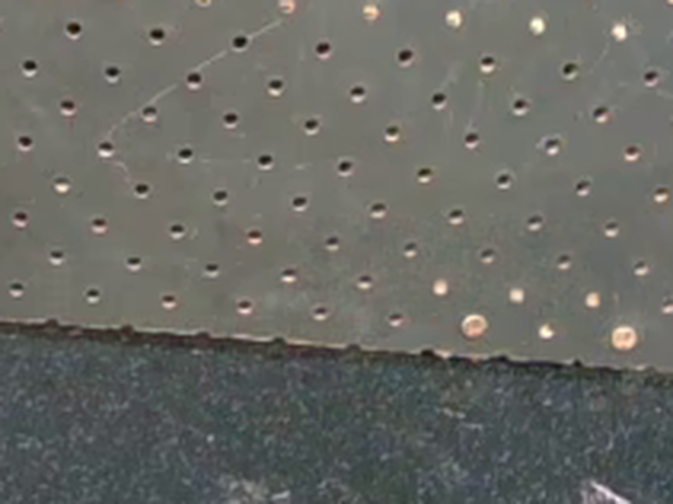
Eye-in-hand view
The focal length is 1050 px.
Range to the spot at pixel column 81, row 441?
310 millimeters
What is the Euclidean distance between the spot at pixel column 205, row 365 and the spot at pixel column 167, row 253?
40 millimeters
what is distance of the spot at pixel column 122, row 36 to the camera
311 millimeters
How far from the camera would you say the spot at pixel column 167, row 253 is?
344 millimeters
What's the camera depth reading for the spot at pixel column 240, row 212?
343 millimeters
